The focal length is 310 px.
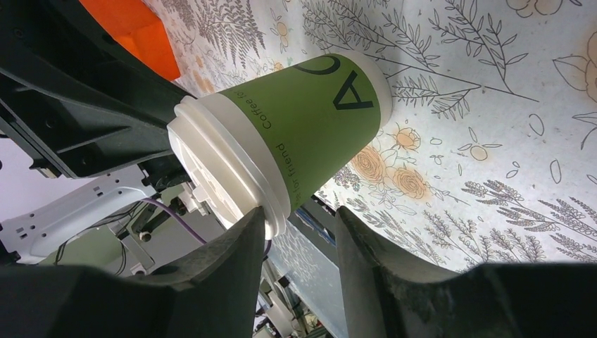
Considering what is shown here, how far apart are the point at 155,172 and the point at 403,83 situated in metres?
0.428

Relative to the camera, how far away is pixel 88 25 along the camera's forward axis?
19.1cm

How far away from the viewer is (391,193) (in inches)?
9.81

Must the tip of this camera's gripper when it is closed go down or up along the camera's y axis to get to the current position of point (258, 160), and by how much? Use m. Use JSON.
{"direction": "up", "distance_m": 0.024}

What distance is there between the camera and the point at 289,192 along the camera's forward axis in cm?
14.9

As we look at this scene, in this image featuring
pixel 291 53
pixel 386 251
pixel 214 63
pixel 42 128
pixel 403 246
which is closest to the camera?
pixel 386 251

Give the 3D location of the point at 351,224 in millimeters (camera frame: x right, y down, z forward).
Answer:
(18, 19, 111)

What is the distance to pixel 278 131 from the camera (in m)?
0.145

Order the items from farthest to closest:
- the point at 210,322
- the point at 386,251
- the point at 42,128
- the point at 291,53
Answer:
the point at 291,53 → the point at 42,128 → the point at 386,251 → the point at 210,322

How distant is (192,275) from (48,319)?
0.035 m

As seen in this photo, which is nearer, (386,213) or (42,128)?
(42,128)

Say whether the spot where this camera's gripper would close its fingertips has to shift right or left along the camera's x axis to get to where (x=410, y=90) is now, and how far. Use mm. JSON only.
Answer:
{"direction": "right", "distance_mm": 65}

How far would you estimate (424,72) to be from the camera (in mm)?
165

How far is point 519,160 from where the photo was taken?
15.0cm

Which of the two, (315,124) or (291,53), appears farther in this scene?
(291,53)

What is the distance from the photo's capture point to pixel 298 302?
37.28 inches

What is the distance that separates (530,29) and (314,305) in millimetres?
750

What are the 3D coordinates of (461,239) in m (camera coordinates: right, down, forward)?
(0.113, 0.047, 0.213)

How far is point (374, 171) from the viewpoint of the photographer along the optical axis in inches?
9.96

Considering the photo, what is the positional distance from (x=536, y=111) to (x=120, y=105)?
0.703 ft

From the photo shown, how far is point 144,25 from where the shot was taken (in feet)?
1.560

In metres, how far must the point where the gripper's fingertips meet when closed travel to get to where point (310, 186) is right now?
0.018

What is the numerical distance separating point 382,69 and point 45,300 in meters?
0.190

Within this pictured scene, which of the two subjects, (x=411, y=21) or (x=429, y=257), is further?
(x=429, y=257)

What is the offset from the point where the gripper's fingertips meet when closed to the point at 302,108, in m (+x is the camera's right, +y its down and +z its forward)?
(0.001, -0.051, 0.006)

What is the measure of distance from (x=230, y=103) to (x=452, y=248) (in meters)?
0.191

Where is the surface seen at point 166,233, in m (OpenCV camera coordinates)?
(-0.706, 0.319, 1.587)
